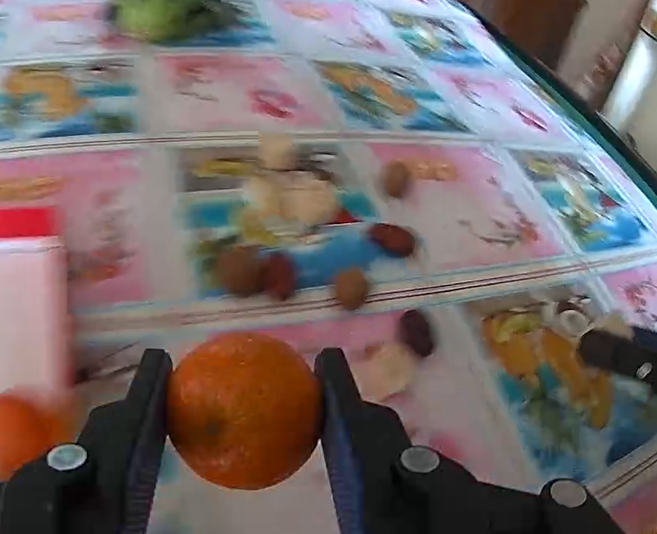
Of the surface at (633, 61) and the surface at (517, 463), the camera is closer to the surface at (517, 463).
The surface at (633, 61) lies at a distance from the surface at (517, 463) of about 141.6 centimetres.
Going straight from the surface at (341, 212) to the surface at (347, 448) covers 23.9 centimetres.
